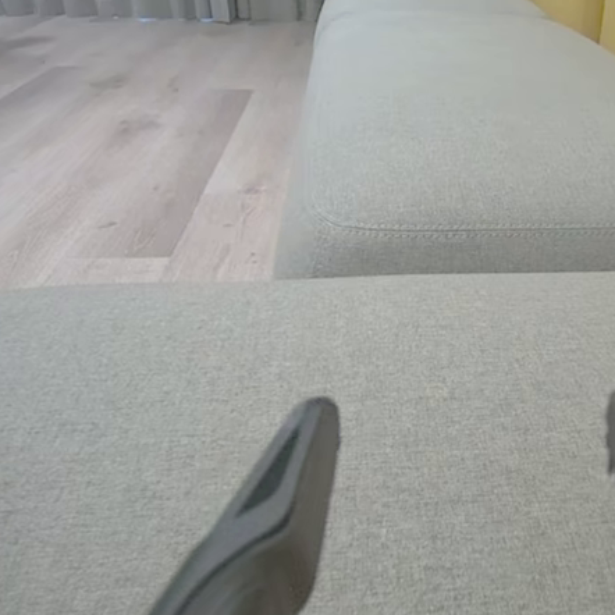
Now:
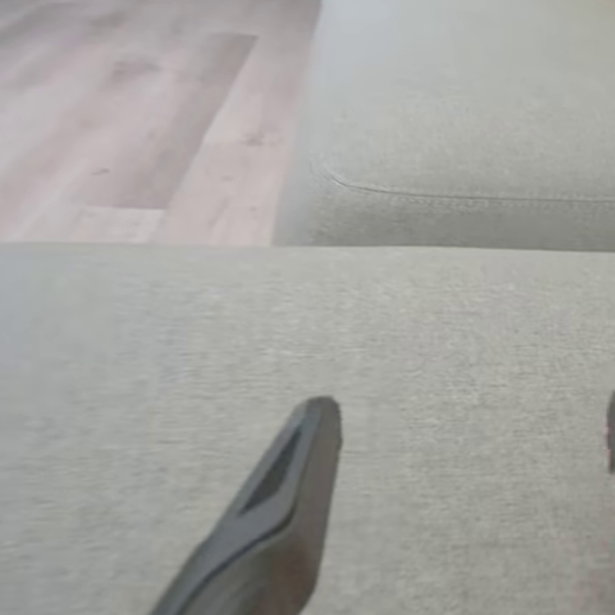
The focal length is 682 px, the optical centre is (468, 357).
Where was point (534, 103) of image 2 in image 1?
[506, 144]
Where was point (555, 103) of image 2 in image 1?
[525, 143]
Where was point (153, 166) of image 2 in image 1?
[158, 217]
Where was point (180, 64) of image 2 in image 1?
[179, 120]
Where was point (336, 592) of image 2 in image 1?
[331, 539]
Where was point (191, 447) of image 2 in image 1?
[211, 438]
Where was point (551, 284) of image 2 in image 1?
[514, 300]
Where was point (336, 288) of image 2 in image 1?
[328, 311]
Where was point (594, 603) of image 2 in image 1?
[537, 540]
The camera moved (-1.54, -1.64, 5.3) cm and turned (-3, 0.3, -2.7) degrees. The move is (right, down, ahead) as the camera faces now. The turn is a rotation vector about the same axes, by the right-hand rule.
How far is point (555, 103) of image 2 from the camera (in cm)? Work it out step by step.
Same point in image 1: (525, 143)
Lens distortion: small
With the camera's turn undone = (525, 143) rotated by (3, -0.3, 2.7) degrees = (533, 106)
Shift in x = 533 − 555 = -22 px
Pixels from centre = 533 − 468 = 65 px
Depth = (focal length × move right − pixels from centre × move ahead) ÷ shift = (682 × (-1.54) − 65 × 5.3) ÷ (-22) = (-1050.28 − 344.5) ÷ (-22) = -1394.78 ÷ (-22) = 63.4 cm
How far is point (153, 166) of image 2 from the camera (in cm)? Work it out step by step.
Same point in image 1: (158, 217)
Lens distortion: small
With the camera's turn undone = (158, 217) rotated by (3, -0.3, 2.7) degrees = (158, 164)
Shift in x = 158 − 153 = 5 px, too small to triangulate
Depth ≈ 129.0 cm
